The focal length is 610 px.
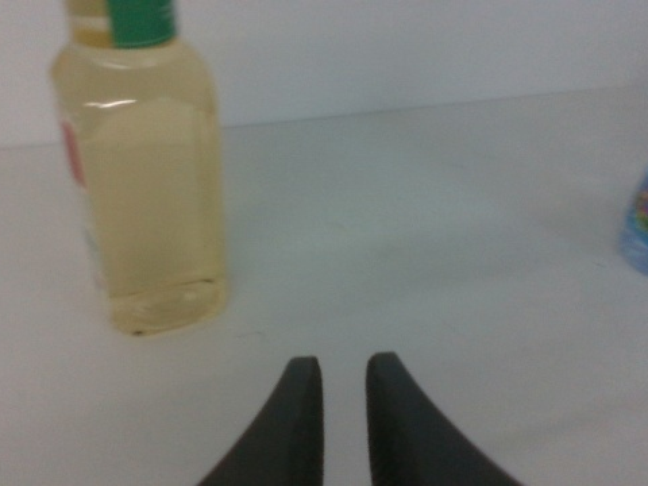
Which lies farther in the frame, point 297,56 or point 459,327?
point 297,56

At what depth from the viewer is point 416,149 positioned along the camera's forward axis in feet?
1.656

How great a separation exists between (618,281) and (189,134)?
285 millimetres

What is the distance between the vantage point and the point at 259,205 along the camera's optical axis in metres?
0.425

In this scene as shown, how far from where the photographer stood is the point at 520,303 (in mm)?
366

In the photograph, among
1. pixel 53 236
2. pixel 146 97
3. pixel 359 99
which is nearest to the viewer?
pixel 146 97

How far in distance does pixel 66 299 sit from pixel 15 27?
180 millimetres

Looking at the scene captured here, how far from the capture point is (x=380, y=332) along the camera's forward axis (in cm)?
33.9

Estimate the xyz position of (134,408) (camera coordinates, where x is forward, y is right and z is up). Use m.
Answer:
(0.291, -0.089, -0.078)

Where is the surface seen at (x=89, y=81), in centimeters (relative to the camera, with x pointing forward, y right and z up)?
(24.1, -9.1, 6.3)

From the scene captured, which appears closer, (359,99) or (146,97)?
(146,97)

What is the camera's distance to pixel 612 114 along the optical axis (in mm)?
588

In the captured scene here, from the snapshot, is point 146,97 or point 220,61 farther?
point 220,61

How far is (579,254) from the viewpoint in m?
0.407

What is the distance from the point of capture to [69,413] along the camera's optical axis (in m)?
0.286

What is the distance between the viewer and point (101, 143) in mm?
248

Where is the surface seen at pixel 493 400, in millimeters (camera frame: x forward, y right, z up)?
(307, 86, -80)

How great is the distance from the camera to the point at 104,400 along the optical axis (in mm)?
293

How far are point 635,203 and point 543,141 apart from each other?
0.158 meters

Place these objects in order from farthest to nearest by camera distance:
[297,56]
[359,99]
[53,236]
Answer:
[359,99] → [297,56] → [53,236]

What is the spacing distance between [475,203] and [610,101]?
0.262 meters

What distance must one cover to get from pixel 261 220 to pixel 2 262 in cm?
15.6

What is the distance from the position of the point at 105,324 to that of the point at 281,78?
0.242 metres
